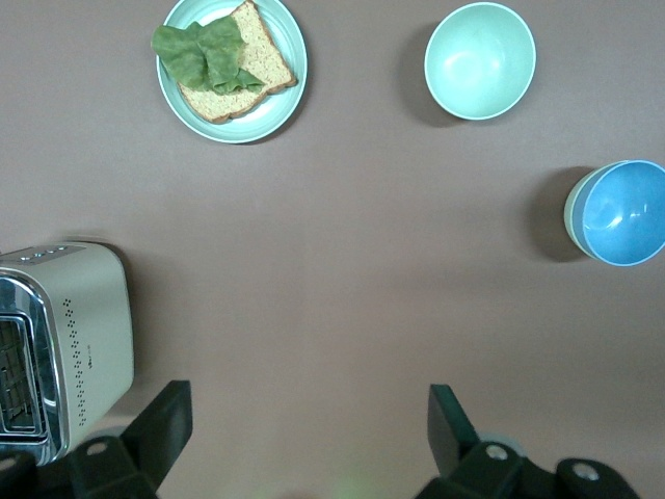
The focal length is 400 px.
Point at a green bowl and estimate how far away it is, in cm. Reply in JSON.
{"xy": [481, 49], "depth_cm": 52.1}
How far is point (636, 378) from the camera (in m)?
0.615
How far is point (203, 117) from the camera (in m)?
0.550
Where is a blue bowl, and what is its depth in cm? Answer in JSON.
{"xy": [615, 207], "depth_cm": 55.0}
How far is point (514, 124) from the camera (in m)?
0.552
